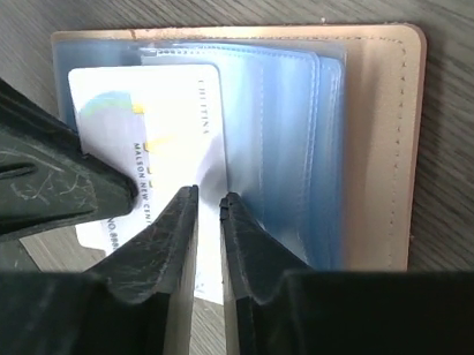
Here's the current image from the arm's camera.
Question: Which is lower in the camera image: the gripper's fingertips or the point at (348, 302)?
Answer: the point at (348, 302)

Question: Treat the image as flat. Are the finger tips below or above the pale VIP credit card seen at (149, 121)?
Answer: below

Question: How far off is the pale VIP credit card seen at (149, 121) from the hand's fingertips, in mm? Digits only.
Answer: 33

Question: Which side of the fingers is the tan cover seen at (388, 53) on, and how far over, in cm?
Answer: right by 4.2

